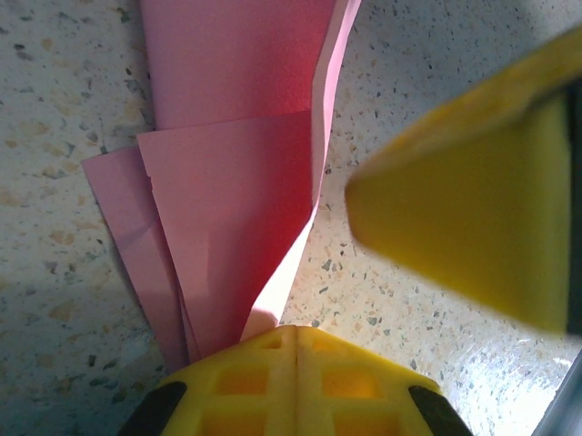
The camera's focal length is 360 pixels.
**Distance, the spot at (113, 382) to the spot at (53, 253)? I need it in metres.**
around 0.030 metres

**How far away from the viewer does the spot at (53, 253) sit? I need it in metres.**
around 0.071 metres

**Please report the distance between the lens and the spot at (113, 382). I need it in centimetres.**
around 7.4 centimetres

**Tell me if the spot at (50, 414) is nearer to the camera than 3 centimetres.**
nope

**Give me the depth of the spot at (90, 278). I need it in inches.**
around 2.9 inches

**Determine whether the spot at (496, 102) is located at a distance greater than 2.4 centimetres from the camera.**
yep

